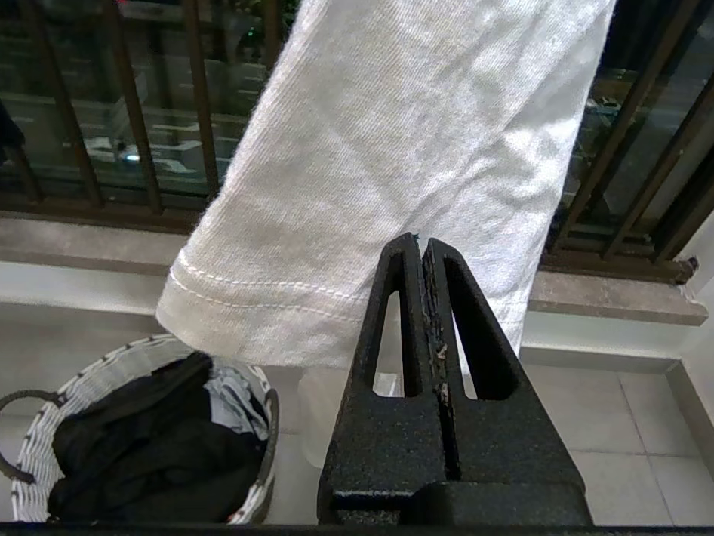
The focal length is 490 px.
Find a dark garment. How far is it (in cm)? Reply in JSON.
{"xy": [161, 466], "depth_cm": 69.1}
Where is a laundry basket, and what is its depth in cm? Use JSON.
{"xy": [130, 363], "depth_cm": 82.1}
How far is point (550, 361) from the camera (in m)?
1.272
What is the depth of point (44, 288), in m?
1.120
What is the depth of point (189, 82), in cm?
86.3
